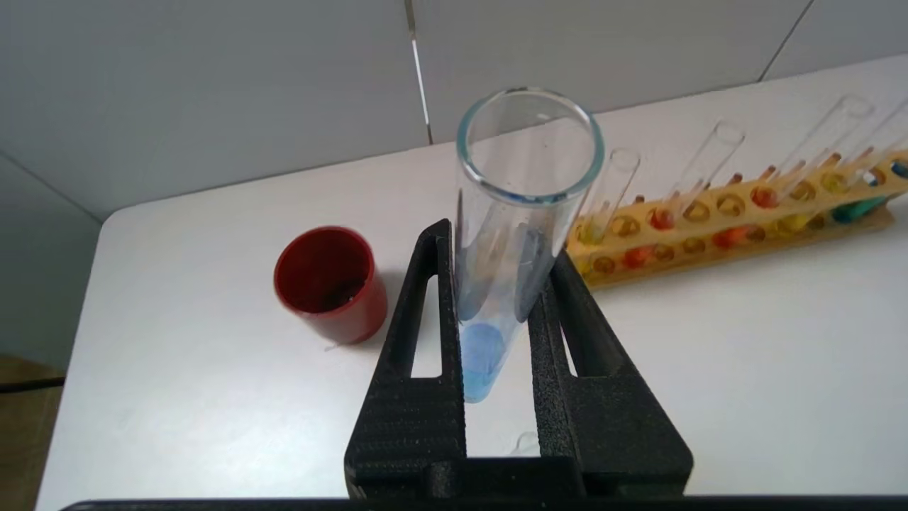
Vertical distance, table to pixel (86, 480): 0.0 inches
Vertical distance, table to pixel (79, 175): 2.5 inches
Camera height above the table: 16.2 inches
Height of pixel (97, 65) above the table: 7.2 inches
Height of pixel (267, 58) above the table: 6.2 inches
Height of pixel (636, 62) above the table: 2.8 inches
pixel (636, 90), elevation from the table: 1.1 inches
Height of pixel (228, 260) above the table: 0.0 inches
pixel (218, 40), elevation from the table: 7.3 inches
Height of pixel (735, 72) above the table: 1.0 inches
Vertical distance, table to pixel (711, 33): 3.6 inches
